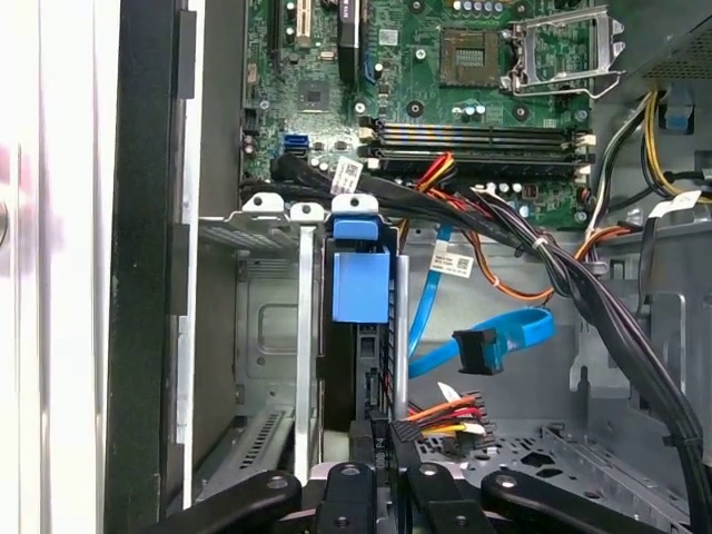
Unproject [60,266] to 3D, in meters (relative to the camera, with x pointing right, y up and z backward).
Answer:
(-0.217, 0.004, -0.324)

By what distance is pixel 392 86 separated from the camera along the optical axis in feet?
1.021

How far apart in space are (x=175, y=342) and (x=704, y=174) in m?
0.370

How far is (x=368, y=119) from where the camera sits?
0.955ft

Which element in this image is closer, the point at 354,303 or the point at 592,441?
the point at 354,303

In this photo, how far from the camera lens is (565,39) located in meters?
0.313

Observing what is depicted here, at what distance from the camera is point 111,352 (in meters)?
0.147

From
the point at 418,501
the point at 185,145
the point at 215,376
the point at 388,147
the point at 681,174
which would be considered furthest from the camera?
the point at 681,174

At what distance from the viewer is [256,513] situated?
95 millimetres

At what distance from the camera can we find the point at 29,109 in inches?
12.74

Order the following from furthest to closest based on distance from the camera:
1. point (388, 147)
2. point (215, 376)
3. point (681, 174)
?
point (681, 174)
point (388, 147)
point (215, 376)

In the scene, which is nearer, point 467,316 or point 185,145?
point 185,145

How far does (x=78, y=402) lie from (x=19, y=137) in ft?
0.659

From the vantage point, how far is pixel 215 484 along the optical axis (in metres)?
0.190

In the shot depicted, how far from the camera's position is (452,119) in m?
0.311

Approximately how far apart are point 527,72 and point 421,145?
92mm

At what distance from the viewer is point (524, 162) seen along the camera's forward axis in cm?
28.1

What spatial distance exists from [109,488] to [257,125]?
0.233 metres

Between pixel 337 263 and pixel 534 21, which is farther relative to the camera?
pixel 534 21

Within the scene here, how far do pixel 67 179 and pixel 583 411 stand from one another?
0.418 metres

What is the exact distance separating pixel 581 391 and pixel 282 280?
0.685 ft

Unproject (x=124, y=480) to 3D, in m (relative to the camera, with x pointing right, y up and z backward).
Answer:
(-0.076, -0.069, -0.145)

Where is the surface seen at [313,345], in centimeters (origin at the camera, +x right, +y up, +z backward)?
(-1.5, -2.8, -17.1)
